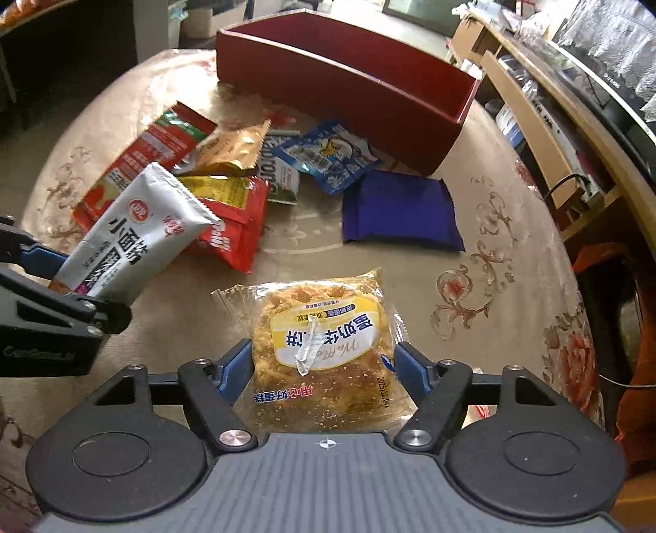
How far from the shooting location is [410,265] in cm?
23.1

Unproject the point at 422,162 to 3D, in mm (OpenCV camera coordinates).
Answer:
(91, -110, 271)

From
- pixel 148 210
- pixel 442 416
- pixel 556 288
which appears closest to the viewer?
pixel 442 416

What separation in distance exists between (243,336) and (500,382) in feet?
0.481

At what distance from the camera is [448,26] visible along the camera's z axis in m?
1.809

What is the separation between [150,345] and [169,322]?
20mm

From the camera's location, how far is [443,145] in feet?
0.802

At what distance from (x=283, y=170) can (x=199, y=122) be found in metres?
0.083

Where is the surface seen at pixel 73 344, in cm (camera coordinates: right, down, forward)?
(-9.5, 2.5, 8.3)

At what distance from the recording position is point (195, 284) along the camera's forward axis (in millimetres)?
190

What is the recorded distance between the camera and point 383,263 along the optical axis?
0.744ft

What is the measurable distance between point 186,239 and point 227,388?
83 millimetres

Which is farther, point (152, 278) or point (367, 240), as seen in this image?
point (367, 240)

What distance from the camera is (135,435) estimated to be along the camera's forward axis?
0.049 m

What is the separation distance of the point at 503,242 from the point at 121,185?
0.345 m

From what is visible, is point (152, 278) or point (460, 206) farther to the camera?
point (460, 206)

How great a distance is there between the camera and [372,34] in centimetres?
32.7

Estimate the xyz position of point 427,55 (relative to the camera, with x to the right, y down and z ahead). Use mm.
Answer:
(134, -296, 317)

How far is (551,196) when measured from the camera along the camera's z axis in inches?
14.59

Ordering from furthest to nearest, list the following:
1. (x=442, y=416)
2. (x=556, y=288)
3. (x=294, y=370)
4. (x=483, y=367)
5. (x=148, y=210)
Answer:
(x=556, y=288) → (x=483, y=367) → (x=148, y=210) → (x=294, y=370) → (x=442, y=416)

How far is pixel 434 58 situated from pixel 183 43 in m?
0.768

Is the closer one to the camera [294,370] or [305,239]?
[294,370]

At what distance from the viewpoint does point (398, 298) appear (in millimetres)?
216
